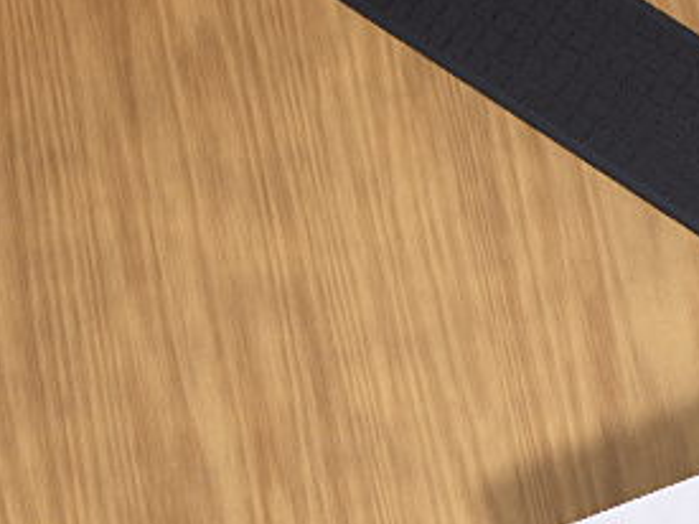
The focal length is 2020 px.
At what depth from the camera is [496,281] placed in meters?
1.53

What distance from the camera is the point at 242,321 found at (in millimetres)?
1561

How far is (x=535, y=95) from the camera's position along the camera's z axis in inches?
60.34

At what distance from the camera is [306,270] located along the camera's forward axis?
5.115ft

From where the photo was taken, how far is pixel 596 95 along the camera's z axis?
5.008ft

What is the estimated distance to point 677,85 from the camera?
1.51 meters
